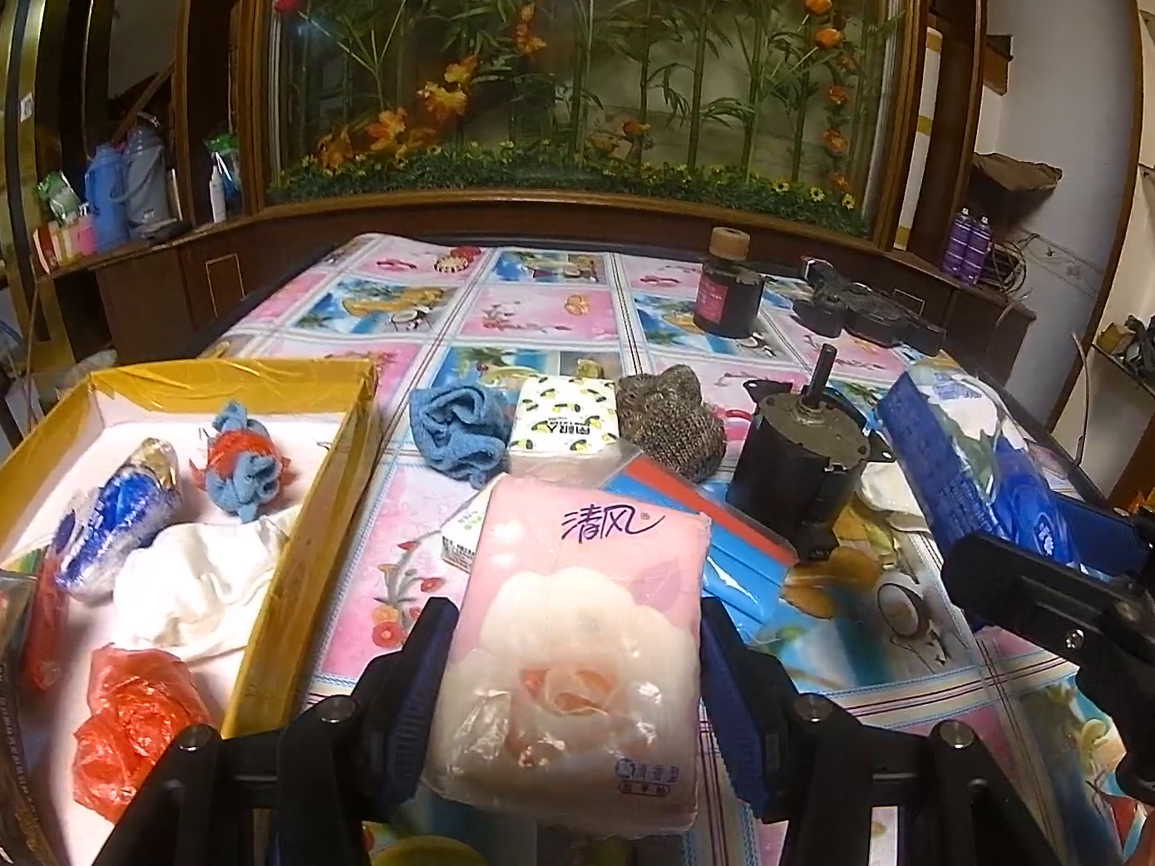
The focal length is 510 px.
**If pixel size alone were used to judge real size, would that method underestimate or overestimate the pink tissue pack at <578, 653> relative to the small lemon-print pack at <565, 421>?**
overestimate

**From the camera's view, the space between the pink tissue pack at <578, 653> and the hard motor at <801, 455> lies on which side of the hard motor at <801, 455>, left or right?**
left

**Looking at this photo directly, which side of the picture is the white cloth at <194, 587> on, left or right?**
left

